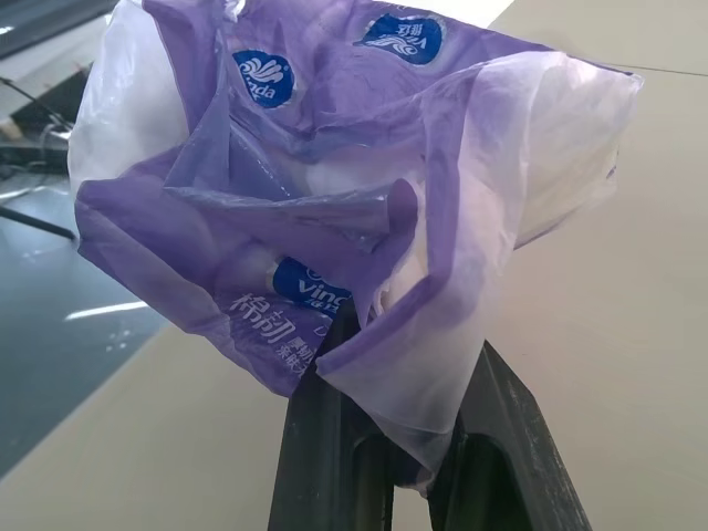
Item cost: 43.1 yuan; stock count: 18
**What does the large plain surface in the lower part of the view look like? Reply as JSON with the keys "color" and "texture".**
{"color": "beige", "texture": "smooth"}

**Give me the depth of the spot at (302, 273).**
Approximately 95 mm.

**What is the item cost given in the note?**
The item cost is 43.1 yuan.

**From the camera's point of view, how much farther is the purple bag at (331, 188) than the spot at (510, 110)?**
By about 26 mm.

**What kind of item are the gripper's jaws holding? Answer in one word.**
Packaging

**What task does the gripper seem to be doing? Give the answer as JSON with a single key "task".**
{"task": "picking up or moving a crumpled plastic wrapper"}

